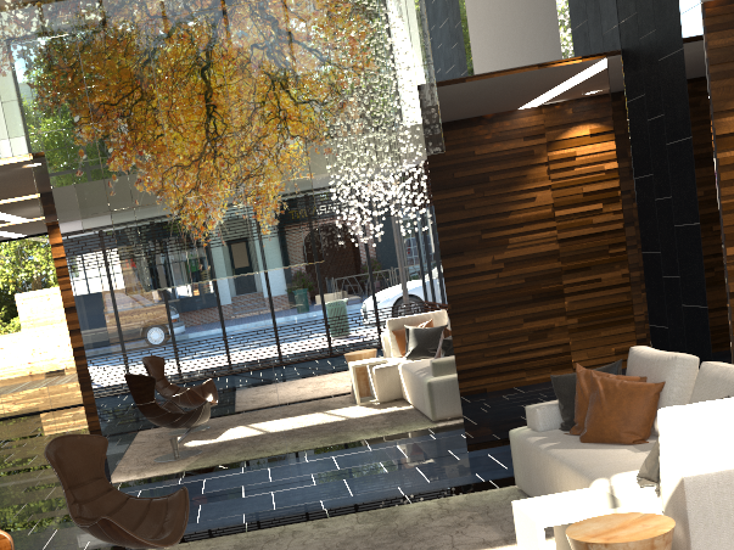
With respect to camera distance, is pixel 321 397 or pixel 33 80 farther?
pixel 321 397

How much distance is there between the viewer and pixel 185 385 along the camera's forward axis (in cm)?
802

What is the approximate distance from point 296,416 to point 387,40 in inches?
110

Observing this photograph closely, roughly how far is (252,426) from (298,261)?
5.22 ft

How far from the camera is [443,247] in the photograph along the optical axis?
36.8ft

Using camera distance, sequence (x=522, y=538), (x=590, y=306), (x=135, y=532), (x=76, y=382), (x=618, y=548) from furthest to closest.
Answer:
(x=76, y=382)
(x=590, y=306)
(x=135, y=532)
(x=522, y=538)
(x=618, y=548)

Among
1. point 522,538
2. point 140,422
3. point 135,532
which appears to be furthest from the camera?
point 140,422

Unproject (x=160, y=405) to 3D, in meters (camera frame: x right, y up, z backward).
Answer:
(-1.60, -1.00, -8.00)

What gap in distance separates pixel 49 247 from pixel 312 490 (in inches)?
409

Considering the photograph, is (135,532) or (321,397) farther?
(321,397)

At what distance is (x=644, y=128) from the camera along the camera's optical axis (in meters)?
8.13

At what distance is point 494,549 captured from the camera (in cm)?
557

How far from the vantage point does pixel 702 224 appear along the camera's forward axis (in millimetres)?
7328

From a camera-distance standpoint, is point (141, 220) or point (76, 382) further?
point (76, 382)

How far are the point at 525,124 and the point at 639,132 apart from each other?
10.3 feet

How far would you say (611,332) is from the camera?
11432 mm

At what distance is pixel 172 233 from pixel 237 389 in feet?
5.07

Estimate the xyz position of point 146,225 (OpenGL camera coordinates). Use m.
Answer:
(-1.47, 0.33, -7.08)

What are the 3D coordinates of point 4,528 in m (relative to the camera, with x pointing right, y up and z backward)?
(-2.91, -2.00, -8.02)

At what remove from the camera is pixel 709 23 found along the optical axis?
7.05 meters

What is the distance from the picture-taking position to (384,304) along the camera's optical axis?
26.9 feet

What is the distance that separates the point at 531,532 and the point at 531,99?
6778mm

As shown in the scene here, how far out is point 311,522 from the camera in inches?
265
